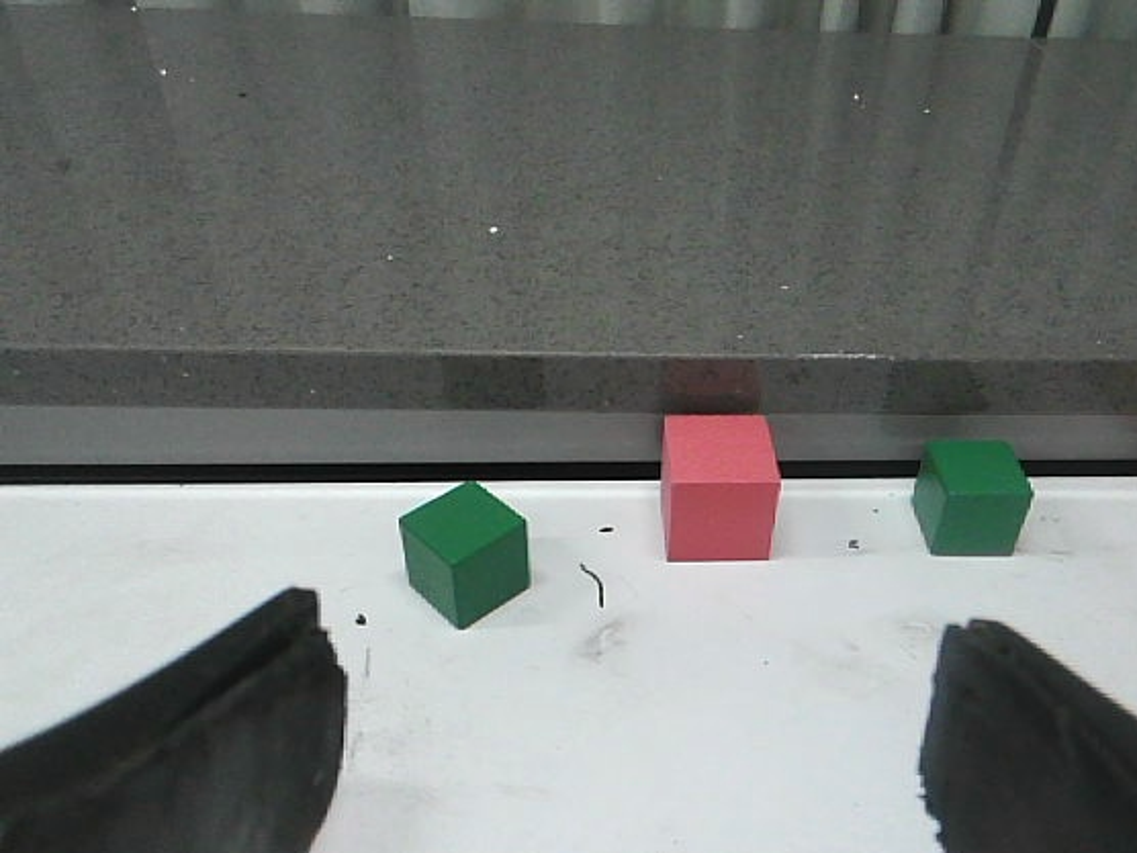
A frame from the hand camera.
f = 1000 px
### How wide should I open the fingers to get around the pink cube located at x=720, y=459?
It's about 6.5 cm across.

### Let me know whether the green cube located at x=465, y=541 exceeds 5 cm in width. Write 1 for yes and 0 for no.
1

